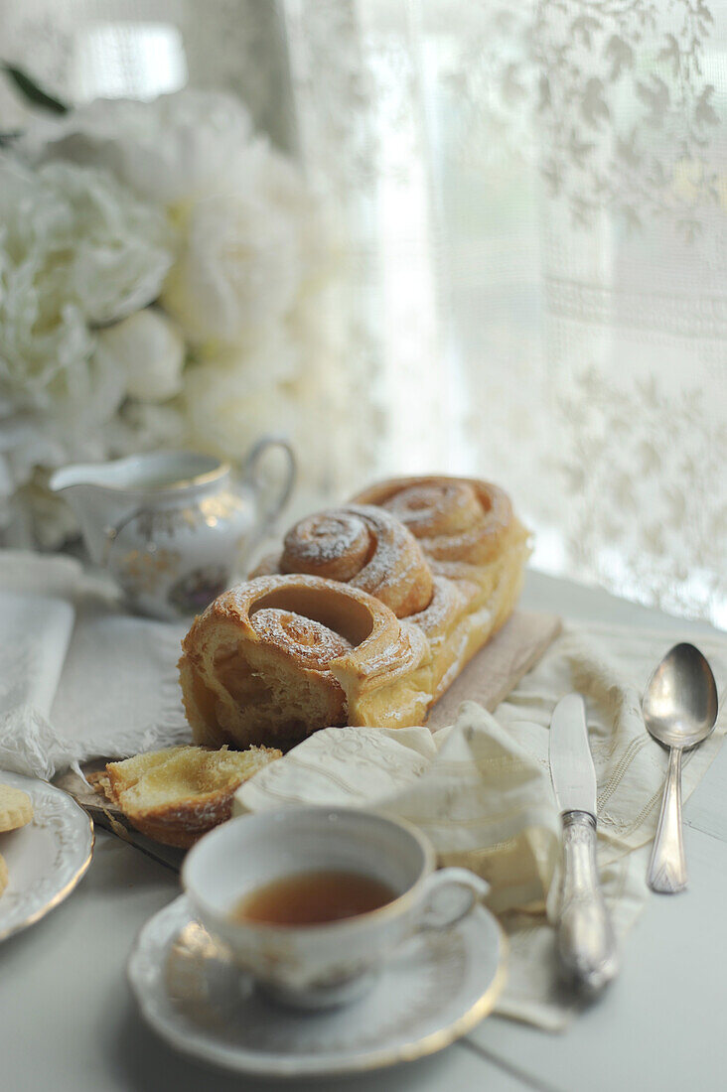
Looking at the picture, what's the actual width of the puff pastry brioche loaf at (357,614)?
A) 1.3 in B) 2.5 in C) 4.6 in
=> C
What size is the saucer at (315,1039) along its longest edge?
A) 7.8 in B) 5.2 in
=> B
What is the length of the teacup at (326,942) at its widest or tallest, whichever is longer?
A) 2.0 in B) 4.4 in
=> B
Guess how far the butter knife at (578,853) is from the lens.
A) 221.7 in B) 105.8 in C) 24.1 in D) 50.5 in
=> C
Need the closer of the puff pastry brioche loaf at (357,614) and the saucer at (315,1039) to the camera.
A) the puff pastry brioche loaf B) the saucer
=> B
